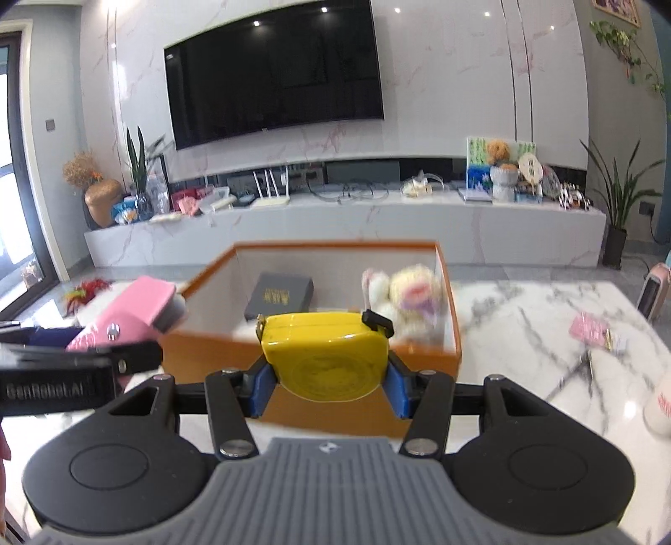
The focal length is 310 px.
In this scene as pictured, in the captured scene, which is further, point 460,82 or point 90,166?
point 90,166

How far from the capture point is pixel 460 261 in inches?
56.81

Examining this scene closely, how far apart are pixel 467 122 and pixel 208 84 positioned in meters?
1.385

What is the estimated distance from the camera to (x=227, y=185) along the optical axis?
1774mm

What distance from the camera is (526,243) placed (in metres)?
1.314

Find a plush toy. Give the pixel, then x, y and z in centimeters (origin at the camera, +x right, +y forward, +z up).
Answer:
[409, 297], at (7.5, 29.3, -1.4)

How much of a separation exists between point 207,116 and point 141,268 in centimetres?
109.2

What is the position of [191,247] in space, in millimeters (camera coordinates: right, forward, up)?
(-823, 1729, 206)

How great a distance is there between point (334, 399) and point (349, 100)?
1511 millimetres

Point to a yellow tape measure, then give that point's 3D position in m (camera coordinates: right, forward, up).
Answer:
(325, 356), at (-0.002, 0.115, -0.027)

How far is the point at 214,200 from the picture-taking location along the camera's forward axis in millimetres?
1688

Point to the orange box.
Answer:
(336, 408)

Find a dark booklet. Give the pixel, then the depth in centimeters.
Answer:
(279, 295), 40.2 centimeters

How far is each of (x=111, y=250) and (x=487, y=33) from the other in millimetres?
2751

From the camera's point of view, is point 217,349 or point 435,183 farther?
point 435,183

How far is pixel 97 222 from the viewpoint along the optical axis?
1.808m

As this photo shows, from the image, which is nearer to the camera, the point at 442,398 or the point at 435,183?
the point at 442,398

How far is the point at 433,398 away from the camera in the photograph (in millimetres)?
79

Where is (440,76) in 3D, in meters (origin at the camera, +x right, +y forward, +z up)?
(0.547, 1.243, 1.023)

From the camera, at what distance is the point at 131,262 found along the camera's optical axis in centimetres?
191.1

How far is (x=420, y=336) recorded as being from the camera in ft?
1.019
